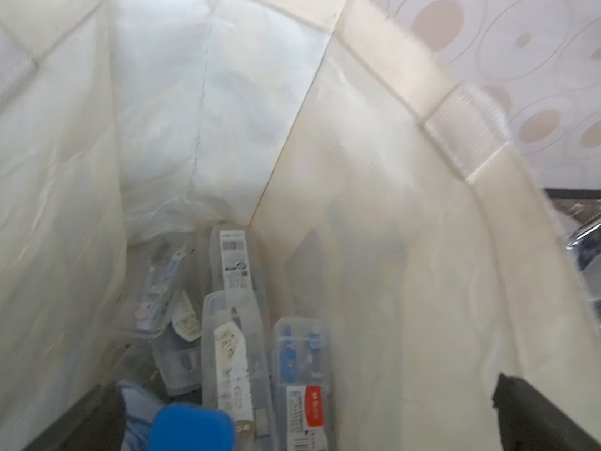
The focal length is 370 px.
The cream bag seen at column 155, row 82 sits 0.21 m from the gripper's fingertips.
